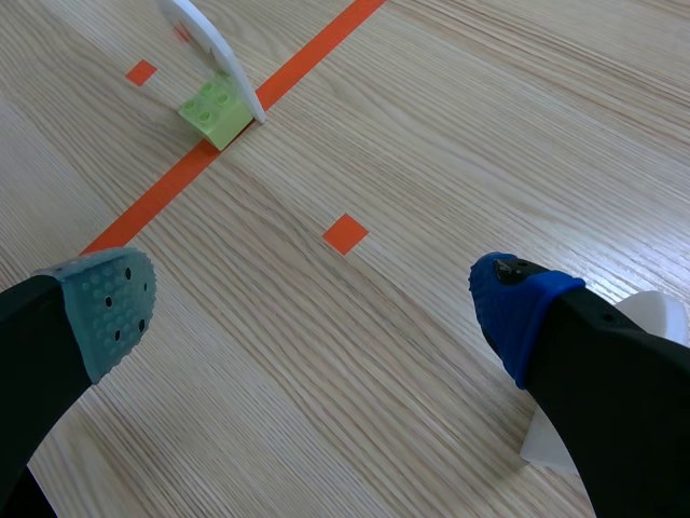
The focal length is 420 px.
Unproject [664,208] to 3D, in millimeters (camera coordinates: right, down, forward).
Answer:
(167, -26, 223)

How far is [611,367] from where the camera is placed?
0.235 ft

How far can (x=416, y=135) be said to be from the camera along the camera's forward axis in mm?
263

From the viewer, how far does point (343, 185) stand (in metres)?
0.258

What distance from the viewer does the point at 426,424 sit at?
202mm

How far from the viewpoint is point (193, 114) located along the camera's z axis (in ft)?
0.874

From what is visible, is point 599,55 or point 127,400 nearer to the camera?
point 127,400

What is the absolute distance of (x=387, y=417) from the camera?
20.6 cm

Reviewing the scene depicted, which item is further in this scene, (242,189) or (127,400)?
(242,189)

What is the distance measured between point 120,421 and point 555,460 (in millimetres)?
215

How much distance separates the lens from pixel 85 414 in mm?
229

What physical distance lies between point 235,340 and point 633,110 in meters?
0.267

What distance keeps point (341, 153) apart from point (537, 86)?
130 mm

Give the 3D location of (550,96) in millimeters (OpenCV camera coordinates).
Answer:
(123, -99, 259)

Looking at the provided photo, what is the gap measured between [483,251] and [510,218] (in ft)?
0.083

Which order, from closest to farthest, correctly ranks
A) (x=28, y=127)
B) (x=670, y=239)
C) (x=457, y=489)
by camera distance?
(x=457, y=489) → (x=670, y=239) → (x=28, y=127)

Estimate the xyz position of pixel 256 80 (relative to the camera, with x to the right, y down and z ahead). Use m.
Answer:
(-0.068, -0.126, 0.301)

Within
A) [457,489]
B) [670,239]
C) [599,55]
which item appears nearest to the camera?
[457,489]

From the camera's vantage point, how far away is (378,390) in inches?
8.32

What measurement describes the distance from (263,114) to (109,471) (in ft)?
0.743

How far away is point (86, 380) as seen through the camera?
94 mm

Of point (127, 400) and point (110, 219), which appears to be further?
point (110, 219)

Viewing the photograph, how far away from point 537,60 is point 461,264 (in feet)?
0.493
